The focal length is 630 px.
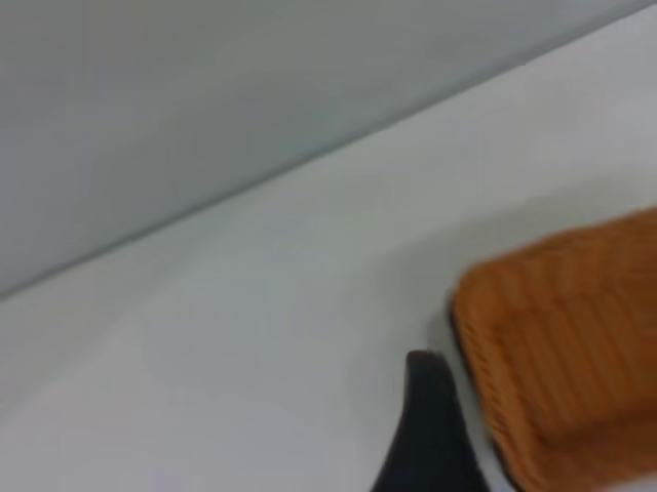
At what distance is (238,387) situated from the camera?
0.641 meters

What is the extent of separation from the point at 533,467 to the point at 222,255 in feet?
1.271

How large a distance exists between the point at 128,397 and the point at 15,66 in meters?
0.338

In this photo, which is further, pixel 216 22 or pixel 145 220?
pixel 145 220

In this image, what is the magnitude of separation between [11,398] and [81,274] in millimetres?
146

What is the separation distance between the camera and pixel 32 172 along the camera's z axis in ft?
1.879

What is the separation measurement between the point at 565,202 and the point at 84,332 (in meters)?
0.537

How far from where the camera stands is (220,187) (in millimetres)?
723

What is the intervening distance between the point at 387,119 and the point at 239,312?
288 millimetres

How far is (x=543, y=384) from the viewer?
57.0 cm

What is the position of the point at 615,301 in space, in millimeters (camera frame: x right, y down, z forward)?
(260, 45, 590)

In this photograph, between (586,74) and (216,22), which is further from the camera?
(586,74)

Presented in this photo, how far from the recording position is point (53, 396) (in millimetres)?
652

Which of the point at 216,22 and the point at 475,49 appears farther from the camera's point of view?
the point at 475,49

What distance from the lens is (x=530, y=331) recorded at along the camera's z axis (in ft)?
1.930

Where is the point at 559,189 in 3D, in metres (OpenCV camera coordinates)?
(0.247, -0.071, 0.696)

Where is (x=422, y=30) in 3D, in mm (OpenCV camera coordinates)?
(87, -225, 635)

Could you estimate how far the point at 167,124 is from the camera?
0.600 meters

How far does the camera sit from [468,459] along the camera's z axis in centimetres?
8.9

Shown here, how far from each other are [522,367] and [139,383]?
38.0 centimetres

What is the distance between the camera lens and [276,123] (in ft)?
2.187
